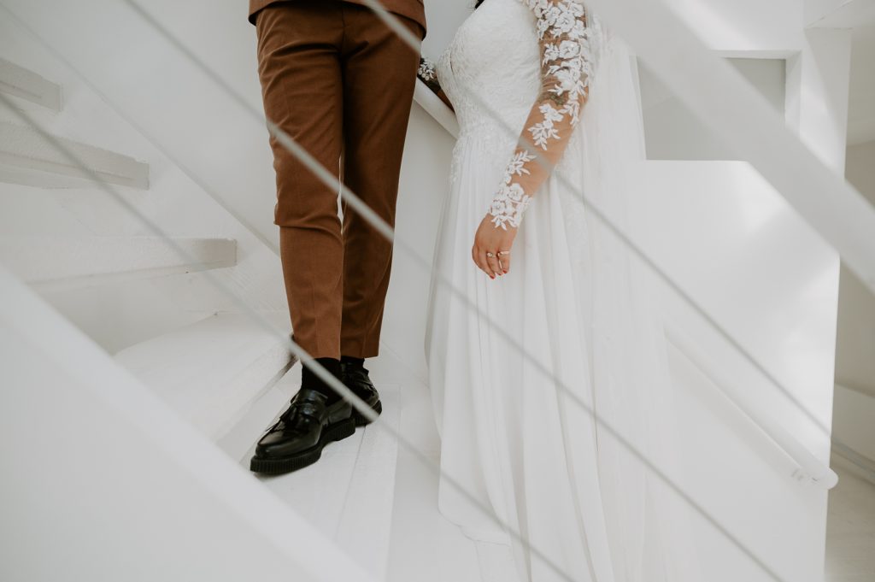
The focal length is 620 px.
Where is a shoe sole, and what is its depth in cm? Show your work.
Pixel: (306, 454)
Opposite edges: (255, 472), (355, 426)
Apparent size = sqrt((355 - 255)^2 + (472 - 426)^2) = 110 px
True size ≈ 22.4 cm
Distance from the camera = focal length * true size / apparent size = 620 * 22.4 / 110 = 126.3 cm
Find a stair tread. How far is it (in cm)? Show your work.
Pixel: (212, 366)
Opposite edges: (135, 374), (289, 355)
Apparent size = sqrt((289 - 135)^2 + (374 - 355)^2) = 155 px
True size ≈ 32.4 cm
Distance from the camera = focal length * true size / apparent size = 620 * 32.4 / 155 = 129.6 cm
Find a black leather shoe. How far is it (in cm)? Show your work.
Pixel: (302, 432)
Opposite edges: (251, 470), (348, 402)
Apparent size = sqrt((348 - 251)^2 + (470 - 402)^2) = 118 px
True size ≈ 24.8 cm
Distance from the camera = focal length * true size / apparent size = 620 * 24.8 / 118 = 130.3 cm
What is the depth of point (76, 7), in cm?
188.5
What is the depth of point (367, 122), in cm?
151.5
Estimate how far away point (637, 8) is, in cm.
56.1
